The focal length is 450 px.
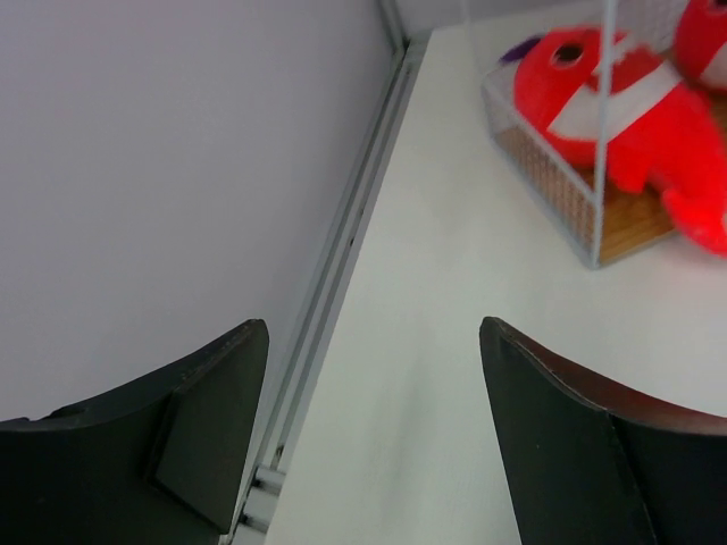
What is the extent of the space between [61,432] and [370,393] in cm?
34.0

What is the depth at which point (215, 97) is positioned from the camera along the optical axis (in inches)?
14.84

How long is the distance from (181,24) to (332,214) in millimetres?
260

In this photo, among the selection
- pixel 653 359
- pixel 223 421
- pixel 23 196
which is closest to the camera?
pixel 223 421

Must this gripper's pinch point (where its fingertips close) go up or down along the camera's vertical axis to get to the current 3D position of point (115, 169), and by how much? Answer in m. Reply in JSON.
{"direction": "up", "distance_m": 0.090}

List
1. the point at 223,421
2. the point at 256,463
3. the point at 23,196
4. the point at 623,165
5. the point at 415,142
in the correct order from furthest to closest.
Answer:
1. the point at 415,142
2. the point at 256,463
3. the point at 623,165
4. the point at 23,196
5. the point at 223,421

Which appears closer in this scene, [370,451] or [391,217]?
[370,451]

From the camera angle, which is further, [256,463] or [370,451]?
[256,463]

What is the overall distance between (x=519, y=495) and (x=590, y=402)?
0.04m

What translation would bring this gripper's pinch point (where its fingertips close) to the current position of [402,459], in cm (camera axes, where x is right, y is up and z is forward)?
(2.5, -12.5, 19.4)

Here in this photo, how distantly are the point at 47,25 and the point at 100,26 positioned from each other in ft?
0.11

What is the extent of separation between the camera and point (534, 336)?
0.36m

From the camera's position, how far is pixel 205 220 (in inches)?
14.69

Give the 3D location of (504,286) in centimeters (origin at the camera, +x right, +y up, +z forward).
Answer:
(11.9, -1.2, 39.0)

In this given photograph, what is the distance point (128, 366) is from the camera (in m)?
0.32

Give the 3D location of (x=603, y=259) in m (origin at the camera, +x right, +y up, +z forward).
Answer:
(0.190, 0.011, 0.358)

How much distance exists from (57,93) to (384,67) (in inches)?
19.44

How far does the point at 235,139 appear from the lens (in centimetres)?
40.1

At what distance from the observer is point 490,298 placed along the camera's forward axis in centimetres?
39.0

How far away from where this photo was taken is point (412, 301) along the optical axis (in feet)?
1.37

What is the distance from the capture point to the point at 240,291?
1.358 ft

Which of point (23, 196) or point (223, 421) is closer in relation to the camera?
point (223, 421)

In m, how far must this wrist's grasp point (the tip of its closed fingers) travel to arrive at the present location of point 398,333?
0.26

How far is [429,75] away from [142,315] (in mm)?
477

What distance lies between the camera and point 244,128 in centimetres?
41.1

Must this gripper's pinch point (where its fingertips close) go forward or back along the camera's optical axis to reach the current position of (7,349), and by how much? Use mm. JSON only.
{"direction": "forward", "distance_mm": 99}

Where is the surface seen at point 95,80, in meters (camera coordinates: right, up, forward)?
(-0.179, 0.126, 0.286)
